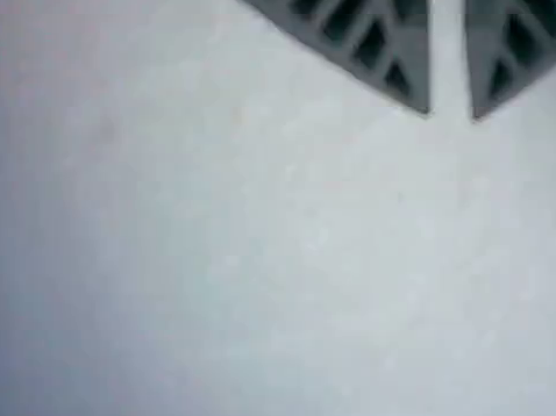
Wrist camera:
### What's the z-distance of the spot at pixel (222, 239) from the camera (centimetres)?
18.6 centimetres.

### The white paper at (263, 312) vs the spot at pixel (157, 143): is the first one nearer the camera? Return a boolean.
True

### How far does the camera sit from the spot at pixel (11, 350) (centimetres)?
16.8 centimetres.

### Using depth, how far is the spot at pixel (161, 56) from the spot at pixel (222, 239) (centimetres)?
8.6 centimetres.

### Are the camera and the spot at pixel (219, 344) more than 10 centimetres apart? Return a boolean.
True

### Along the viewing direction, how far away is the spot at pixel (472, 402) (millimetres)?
165 millimetres.

